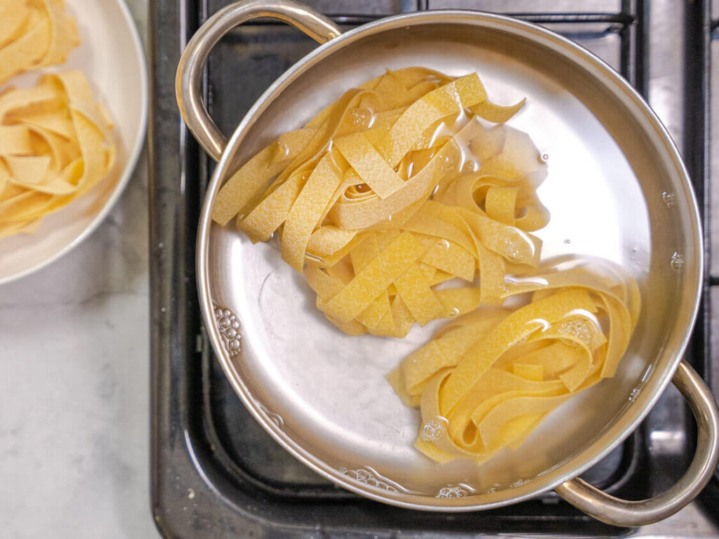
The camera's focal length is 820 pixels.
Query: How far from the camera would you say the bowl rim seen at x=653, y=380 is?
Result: Roughly 39.9 cm.
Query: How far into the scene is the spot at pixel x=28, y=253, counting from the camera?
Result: Around 46.0 cm.
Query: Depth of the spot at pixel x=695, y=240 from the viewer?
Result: It's 39.1 cm away.
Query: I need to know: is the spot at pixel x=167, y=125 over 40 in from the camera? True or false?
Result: false
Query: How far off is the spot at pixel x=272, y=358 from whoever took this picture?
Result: Roughly 43.2 cm from the viewpoint.
